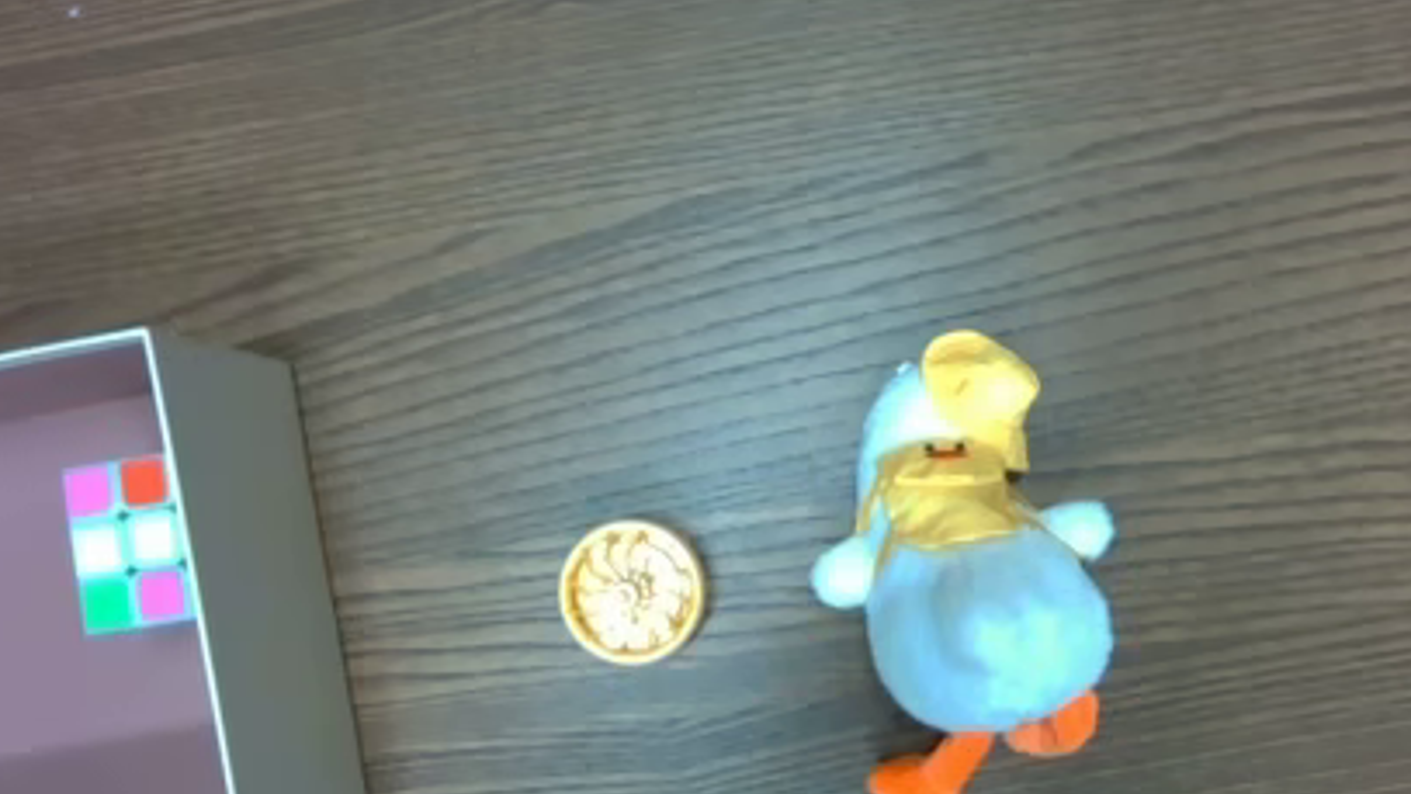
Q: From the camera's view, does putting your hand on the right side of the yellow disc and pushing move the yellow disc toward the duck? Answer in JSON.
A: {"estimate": "no"}
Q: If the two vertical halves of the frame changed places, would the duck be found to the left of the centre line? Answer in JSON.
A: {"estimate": "yes"}
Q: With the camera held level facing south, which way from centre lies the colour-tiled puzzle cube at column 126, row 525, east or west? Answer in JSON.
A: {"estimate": "east"}
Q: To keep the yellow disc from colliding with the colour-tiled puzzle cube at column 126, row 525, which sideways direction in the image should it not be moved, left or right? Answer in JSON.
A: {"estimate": "left"}
